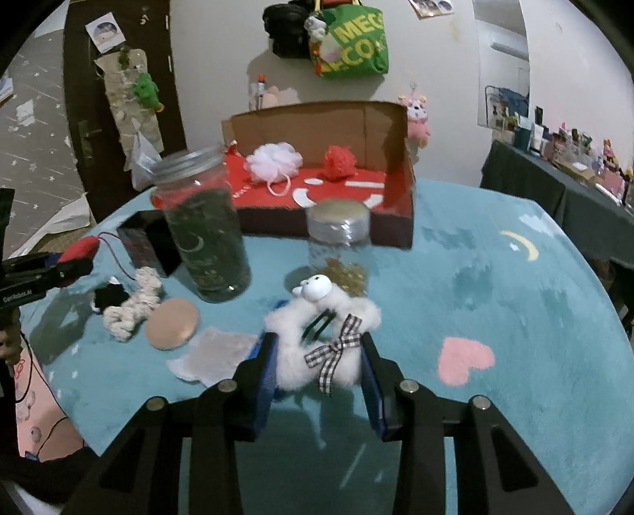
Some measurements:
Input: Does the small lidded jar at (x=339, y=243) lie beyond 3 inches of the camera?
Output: Yep.
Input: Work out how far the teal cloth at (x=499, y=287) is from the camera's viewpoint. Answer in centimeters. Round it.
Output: The camera is 19 centimeters from the teal cloth at (x=499, y=287).
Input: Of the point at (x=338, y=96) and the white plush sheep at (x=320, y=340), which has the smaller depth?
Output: The white plush sheep at (x=320, y=340) is closer.
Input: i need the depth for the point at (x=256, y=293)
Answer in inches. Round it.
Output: Somewhere near 8 inches.
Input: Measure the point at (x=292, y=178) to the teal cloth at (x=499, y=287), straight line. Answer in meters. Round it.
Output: Close to 0.37 meters.
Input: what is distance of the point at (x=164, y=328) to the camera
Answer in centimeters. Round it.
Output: Roughly 17 centimeters.
